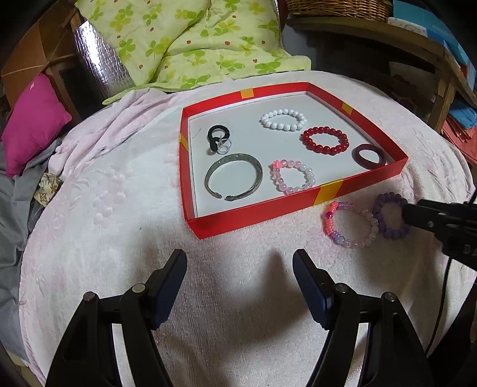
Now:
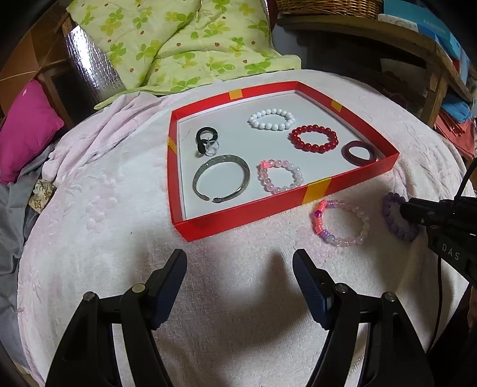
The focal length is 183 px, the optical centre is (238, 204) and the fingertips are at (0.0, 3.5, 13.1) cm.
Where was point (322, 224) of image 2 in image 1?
[333, 225]
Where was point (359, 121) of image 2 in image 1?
[369, 124]
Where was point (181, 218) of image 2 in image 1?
[193, 215]
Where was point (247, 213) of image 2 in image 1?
[260, 212]
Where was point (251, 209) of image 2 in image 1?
[263, 208]
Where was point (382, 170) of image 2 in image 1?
[391, 173]
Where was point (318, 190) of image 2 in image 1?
[330, 192]
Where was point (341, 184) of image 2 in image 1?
[351, 186]
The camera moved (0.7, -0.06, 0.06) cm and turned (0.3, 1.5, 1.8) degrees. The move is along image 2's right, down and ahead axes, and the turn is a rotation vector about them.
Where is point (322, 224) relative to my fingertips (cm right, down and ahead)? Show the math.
Match in image 1: (333, 225)
Lens distortion: too large to triangulate
Estimated depth ≈ 14.9 cm
Right of the camera ≈ 7.4 cm
Down from the camera ≈ 1.8 cm
From the fingertips = (right, down, depth) − fingertips = (7.4, 1.8, 14.9) − (0.0, 3.5, 13.1) = (7.4, -1.7, 1.8) cm
Between the fingers? no
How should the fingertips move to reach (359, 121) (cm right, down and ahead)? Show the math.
Match in image 1: (369, 124)
Lens distortion: too large to triangulate
Estimated depth ≈ 20.4 cm
Right of the camera ≈ 17.7 cm
Down from the camera ≈ -12.2 cm
From the fingertips = (right, down, depth) − fingertips = (17.7, -12.2, 20.4) − (0.0, 3.5, 13.1) = (17.7, -15.7, 7.3) cm
Between the fingers? no
